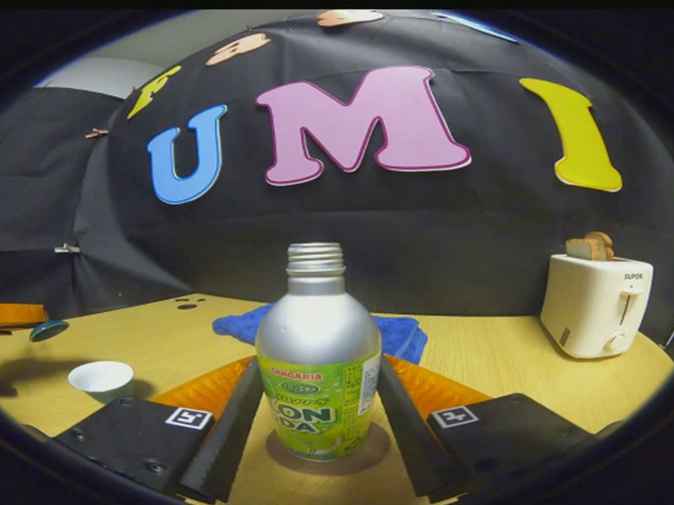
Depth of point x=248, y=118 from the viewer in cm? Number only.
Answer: 44.9
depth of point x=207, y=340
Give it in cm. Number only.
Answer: 36.6
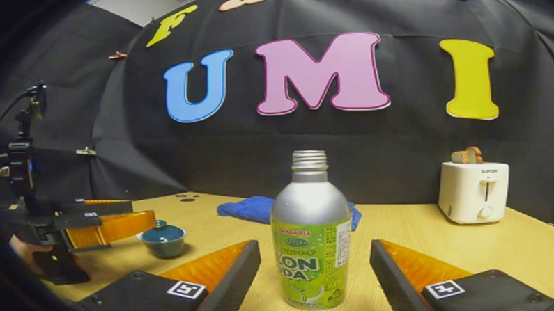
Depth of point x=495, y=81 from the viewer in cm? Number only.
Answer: 32.3
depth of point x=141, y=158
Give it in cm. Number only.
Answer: 82.2
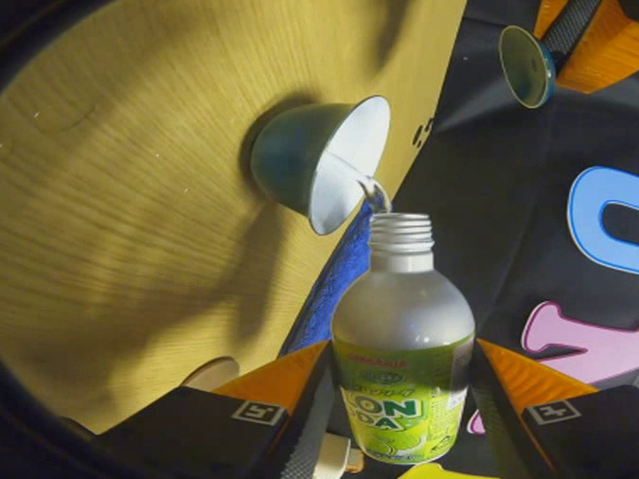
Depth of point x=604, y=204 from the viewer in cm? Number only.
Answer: 38.3
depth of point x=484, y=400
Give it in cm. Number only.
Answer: 9.4
